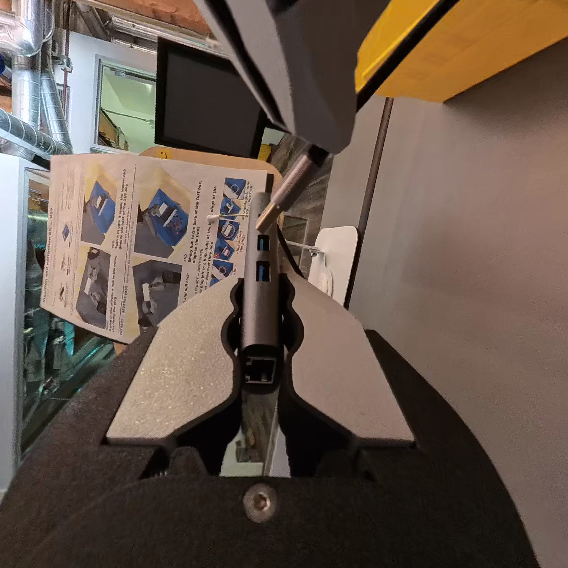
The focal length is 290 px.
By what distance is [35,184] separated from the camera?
8.331ft

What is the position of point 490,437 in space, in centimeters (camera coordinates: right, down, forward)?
(14.9, 11.3, 21.8)

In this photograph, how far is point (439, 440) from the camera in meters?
0.064

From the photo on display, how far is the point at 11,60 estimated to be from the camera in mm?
2699

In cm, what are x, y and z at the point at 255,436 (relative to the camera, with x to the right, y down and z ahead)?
(-39.1, 204.8, 379.3)

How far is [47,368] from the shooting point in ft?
11.585

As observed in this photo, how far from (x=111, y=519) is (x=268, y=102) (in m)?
0.114

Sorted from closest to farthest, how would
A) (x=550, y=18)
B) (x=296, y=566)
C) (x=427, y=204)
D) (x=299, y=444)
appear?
1. (x=296, y=566)
2. (x=299, y=444)
3. (x=550, y=18)
4. (x=427, y=204)

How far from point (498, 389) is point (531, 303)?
6.5cm

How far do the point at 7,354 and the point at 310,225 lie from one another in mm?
2870

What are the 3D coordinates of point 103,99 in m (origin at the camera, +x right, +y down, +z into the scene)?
(-2.611, -2.644, 4.180)

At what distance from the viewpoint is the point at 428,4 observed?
0.305 meters

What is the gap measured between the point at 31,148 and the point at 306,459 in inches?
134.15

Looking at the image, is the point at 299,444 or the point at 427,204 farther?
the point at 427,204

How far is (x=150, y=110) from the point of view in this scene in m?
4.377

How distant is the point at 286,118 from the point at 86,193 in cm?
49.5

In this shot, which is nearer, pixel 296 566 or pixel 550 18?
pixel 296 566

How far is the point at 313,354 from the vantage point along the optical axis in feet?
0.278

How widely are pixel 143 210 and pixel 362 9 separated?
0.422 meters

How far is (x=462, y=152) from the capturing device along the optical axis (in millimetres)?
289

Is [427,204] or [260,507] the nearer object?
[260,507]

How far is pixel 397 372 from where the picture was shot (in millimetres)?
81

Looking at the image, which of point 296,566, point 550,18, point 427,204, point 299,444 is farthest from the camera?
point 427,204
